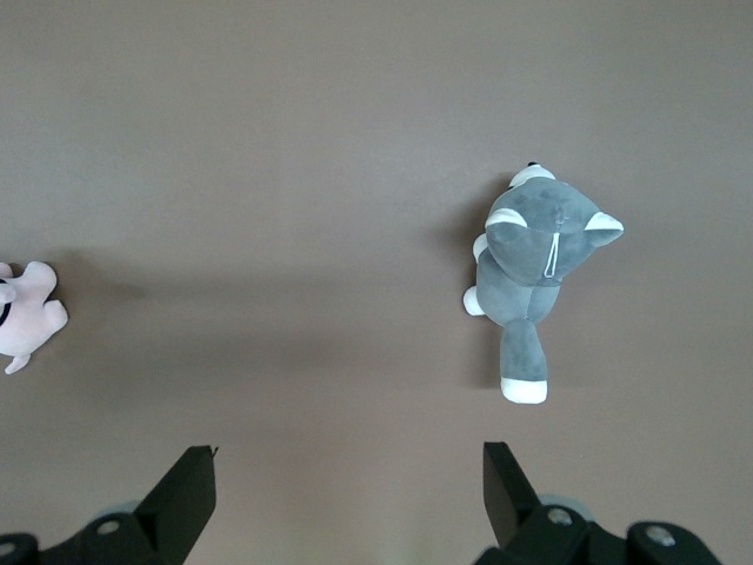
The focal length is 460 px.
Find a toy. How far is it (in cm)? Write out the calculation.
Position in the image: (30, 320)
Endpoints: (34, 261), (34, 351)
Apparent size = 351 - 261 = 90 px
Real size ~ 11.7 cm
Distance = focal length * real size / apparent size = 460 * 11.7 / 90 = 59.8 cm
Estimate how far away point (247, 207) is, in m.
0.60
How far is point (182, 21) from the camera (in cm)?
56.3
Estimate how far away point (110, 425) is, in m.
0.64
